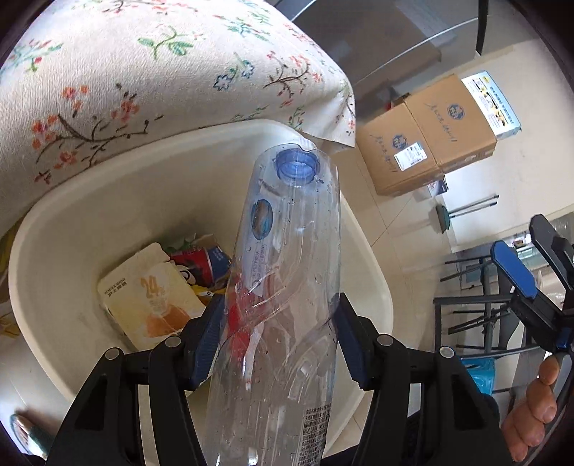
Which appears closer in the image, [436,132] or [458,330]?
[436,132]

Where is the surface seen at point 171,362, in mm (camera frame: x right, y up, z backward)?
(-37, -41, -60)

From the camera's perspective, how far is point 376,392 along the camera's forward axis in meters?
0.05

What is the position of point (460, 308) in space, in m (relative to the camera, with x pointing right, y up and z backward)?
(1.968, -0.731, -1.731)

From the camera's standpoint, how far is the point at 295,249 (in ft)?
0.34

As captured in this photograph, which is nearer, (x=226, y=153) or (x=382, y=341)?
(x=382, y=341)

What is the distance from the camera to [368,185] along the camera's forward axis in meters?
0.92

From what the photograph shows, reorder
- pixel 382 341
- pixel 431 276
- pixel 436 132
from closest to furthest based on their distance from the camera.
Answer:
1. pixel 382 341
2. pixel 436 132
3. pixel 431 276

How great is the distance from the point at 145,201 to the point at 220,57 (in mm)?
84

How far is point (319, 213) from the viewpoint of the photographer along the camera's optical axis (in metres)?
0.12

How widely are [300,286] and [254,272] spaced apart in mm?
22

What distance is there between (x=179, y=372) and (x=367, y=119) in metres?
1.32

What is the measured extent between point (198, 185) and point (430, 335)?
1.52 m

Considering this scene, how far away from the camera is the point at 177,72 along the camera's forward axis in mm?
59

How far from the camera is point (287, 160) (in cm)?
12.6

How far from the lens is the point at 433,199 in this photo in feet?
6.51

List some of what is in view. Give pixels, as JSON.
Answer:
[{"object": "white bin", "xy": [65, 229]}, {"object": "clear plastic bottle", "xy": [287, 287]}, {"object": "counter", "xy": [118, 72]}]

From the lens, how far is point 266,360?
0.263 feet
